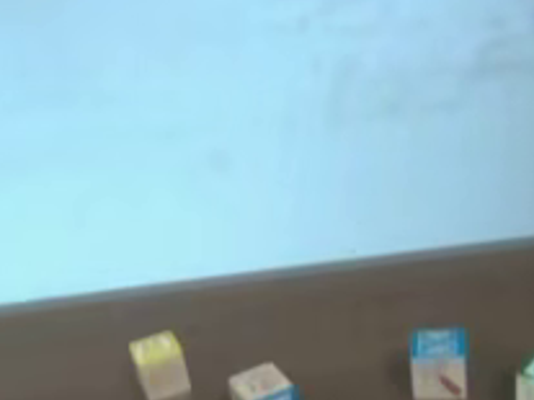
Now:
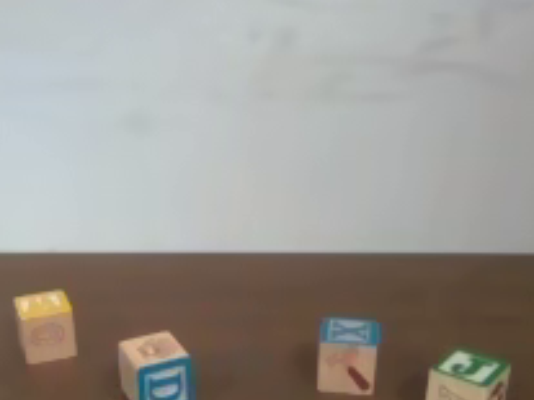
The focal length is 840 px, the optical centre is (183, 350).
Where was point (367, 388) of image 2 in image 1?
[460, 393]
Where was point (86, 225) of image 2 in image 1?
[181, 258]
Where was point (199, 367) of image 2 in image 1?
[303, 392]
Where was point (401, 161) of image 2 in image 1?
[471, 160]
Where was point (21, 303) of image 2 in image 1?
[136, 348]
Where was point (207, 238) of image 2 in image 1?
[294, 255]
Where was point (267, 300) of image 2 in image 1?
[357, 312]
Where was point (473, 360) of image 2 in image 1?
out of view
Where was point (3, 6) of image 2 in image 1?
[82, 76]
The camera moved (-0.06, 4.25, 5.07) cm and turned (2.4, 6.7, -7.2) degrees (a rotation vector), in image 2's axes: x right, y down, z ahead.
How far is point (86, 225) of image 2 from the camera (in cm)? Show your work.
Same point in image 1: (181, 258)
Lens distortion: small
With the camera's turn undone = (181, 258) rotated by (-2.4, -6.7, 7.2) degrees = (92, 287)
Disparity in y = 287 - 225 = 62 px
Pixels from centre = 287 - 350 = -63 px
Depth = (focal length × move down - pixels from centre × move ahead) / disparity = (840 × 4.25 - (-63) × 5.07) / 62 = (3570 - (-319.41)) / 62 = 3889.41 / 62 = 62.7 cm
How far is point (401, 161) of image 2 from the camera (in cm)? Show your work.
Same point in image 1: (471, 160)
Lens distortion: small
With the camera's turn undone = (471, 160) rotated by (-2.4, -6.7, 7.2) degrees = (382, 232)
Disparity in y = 232 - 161 = 71 px
Pixels from centre = 232 - 350 = -118 px
Depth = (focal length × move down - pixels from centre × move ahead) / disparity = (840 × 4.25 - (-118) × 5.07) / 71 = (3570 - (-598.26)) / 71 = 4168.26 / 71 = 58.7 cm
